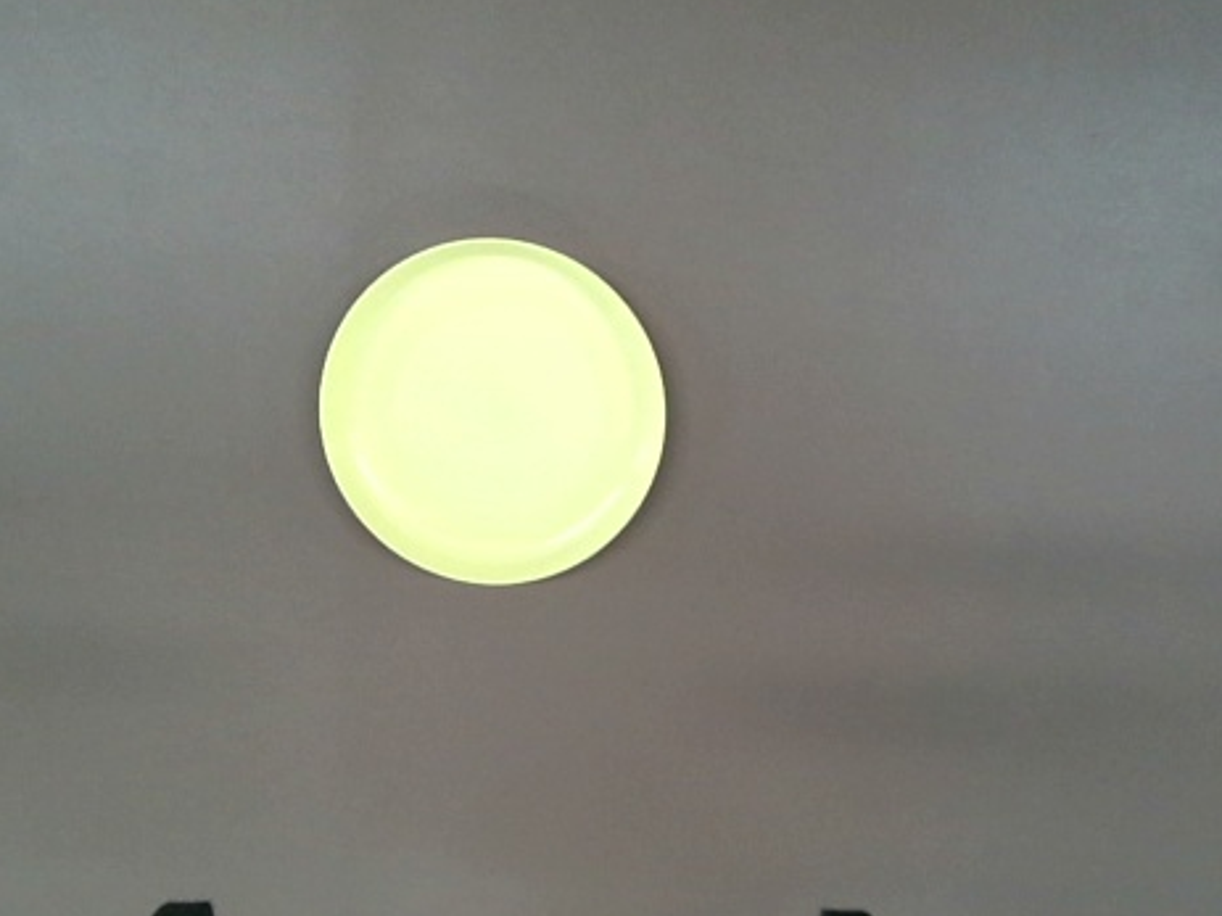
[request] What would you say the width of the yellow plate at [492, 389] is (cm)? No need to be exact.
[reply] 19
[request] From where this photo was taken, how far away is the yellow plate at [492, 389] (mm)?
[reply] 555
